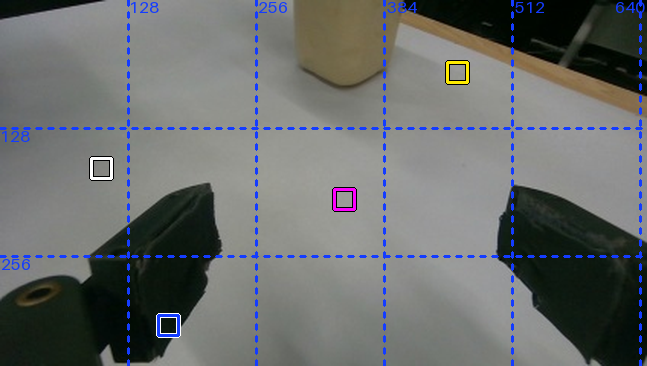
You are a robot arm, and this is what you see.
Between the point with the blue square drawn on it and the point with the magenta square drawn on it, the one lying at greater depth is the point with the magenta square drawn on it.
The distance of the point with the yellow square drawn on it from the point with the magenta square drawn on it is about 22.9cm.
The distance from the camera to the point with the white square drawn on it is 24.6cm.
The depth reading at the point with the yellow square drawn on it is 36.4cm.
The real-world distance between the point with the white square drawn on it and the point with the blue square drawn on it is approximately 22.6cm.
